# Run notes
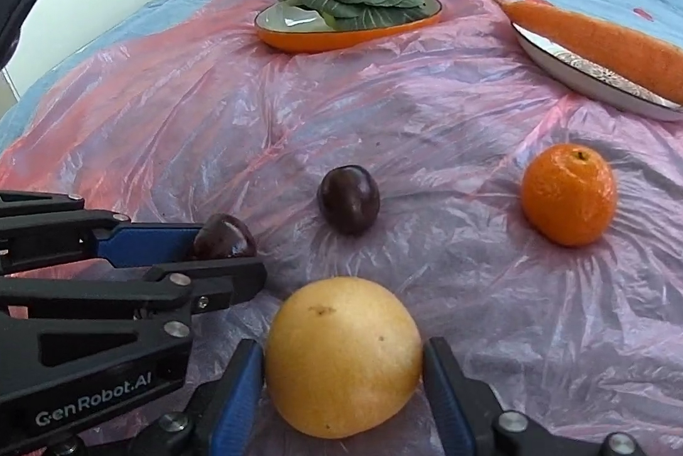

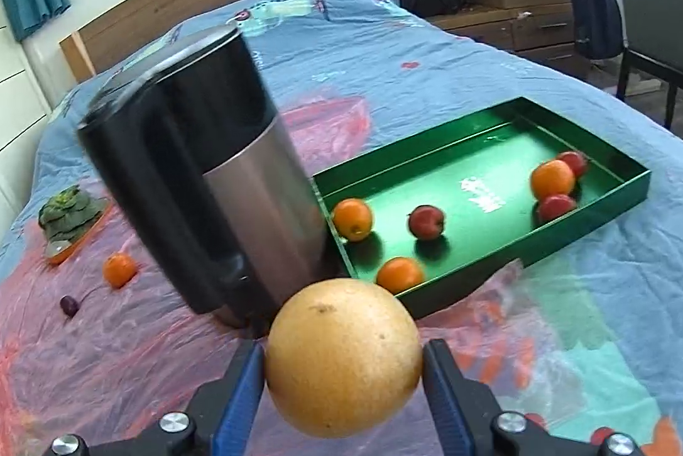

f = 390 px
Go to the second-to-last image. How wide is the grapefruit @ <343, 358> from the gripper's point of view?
around 4.7 centimeters

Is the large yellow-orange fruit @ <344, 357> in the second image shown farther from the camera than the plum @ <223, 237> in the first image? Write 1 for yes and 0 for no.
0

